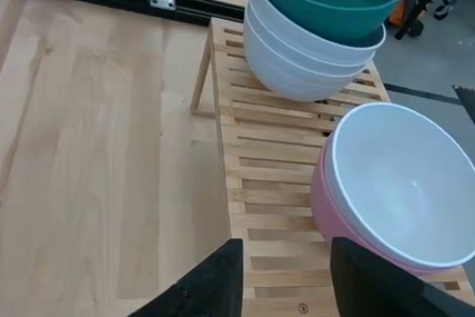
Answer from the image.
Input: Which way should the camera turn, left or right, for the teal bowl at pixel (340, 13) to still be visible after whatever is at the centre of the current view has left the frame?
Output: right
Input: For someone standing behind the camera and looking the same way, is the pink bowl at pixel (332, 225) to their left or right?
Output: right
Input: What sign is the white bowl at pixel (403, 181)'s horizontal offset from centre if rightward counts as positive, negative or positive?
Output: positive
